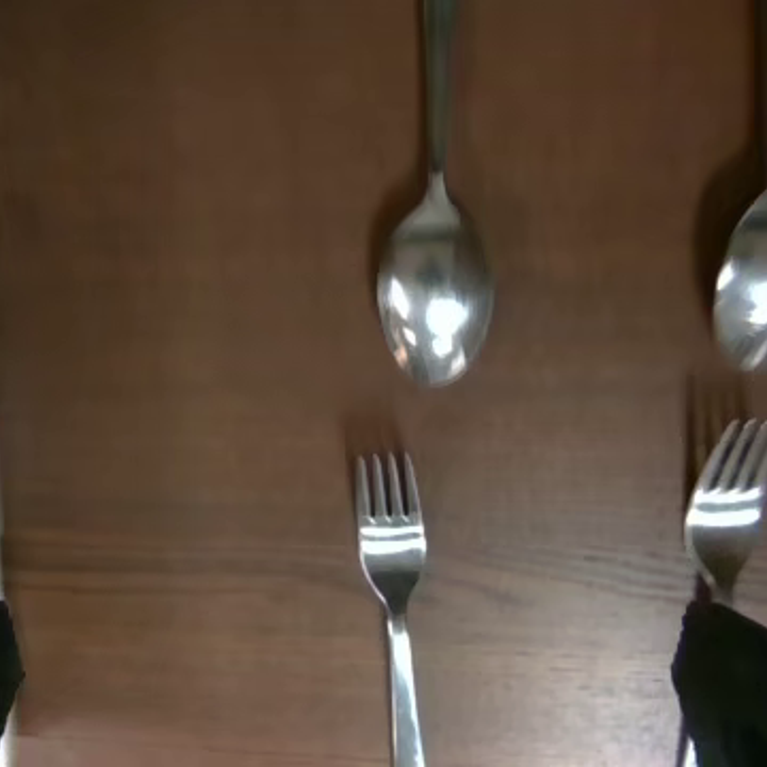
Query: If the jaws kept going straight ahead, would they pass within 20 mm of the spoon near (433, 273)? (Y/N)
Result: N
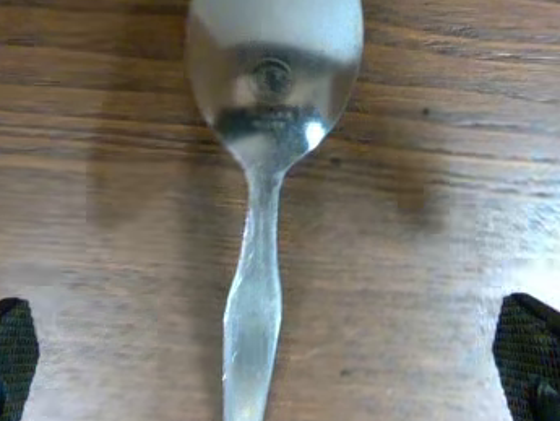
Query: If the jaws kept going straight ahead, would they pass within 30 mm of the spoon? (Y/N)
Result: N
